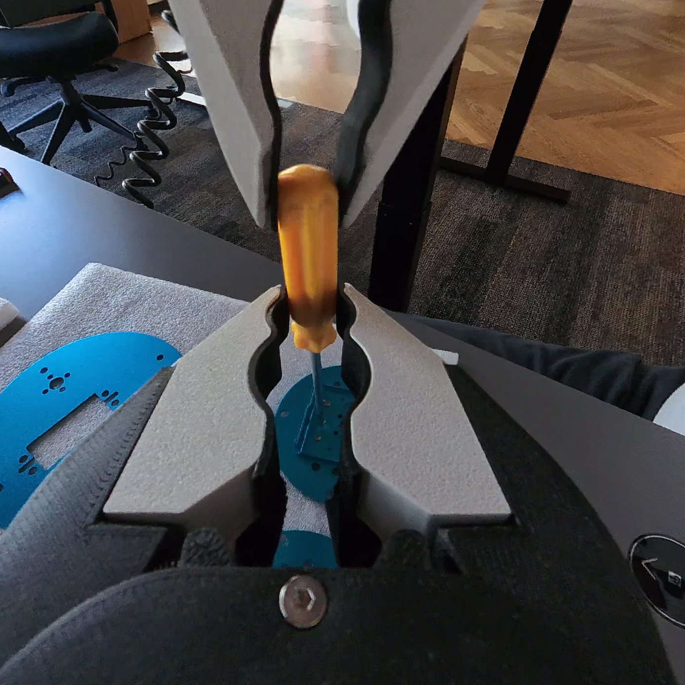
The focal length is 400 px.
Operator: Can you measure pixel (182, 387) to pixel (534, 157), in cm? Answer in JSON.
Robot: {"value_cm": 204.9}
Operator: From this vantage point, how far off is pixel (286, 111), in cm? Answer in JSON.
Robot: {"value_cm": 199.6}
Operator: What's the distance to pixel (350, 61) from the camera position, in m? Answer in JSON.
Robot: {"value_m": 2.448}
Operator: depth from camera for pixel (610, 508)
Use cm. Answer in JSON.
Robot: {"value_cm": 20.2}
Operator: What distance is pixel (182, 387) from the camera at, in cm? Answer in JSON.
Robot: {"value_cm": 8.8}
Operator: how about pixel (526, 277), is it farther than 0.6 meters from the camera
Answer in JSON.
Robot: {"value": true}
